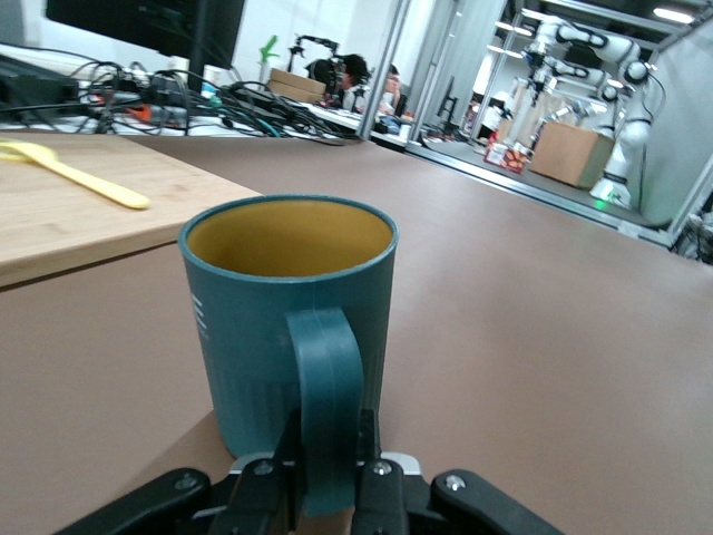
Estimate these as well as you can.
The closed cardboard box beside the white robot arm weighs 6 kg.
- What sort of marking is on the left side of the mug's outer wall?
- Small whitish lines
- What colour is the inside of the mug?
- Mustard yellow
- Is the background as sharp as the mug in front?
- No, the background looks softer and less detailed than the mug.
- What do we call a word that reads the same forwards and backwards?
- It is called a palindrome.
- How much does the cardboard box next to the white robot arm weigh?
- It weighs 6 kg.
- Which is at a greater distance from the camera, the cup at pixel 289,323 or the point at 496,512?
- the cup at pixel 289,323
